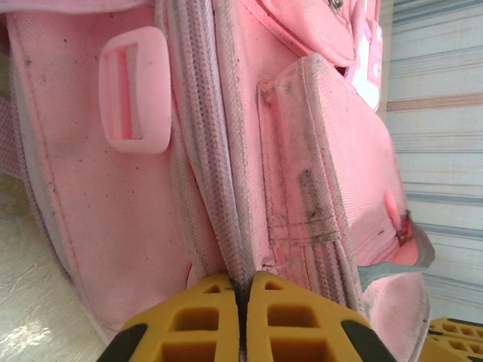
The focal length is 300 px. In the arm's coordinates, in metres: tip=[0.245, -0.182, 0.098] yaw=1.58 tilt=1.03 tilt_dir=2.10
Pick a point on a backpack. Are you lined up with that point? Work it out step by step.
Backpack: pixel (189, 139)
Spot straight below the gripper: (98, 250)
Offset right in the picture ≈ -0.017 m, after correcting for the viewing angle (in raw pixels, the point is right of the landing spot)
Offset up in the picture ≈ 0.046 m
Picture right, in the arm's axes = (cos(yaw), sin(yaw)) = (cos(1.58), sin(1.58)) = (-0.009, 1.000)
Picture up, in the arm's axes = (-sin(yaw), cos(yaw)) = (-1.000, -0.009)
Move = offset right · picture right + offset up · picture up = -0.017 · (-0.009, 1.000) + 0.046 · (-1.000, -0.009) = (-0.046, -0.017) m
New position = tip + move = (0.245, -0.182) + (-0.046, -0.017) = (0.199, -0.199) m
Length of the move = √((-0.046)² + (-0.017)²) = 0.049 m
Lined up (within 0.02 m)? 0.049 ≥ 0.02, so no
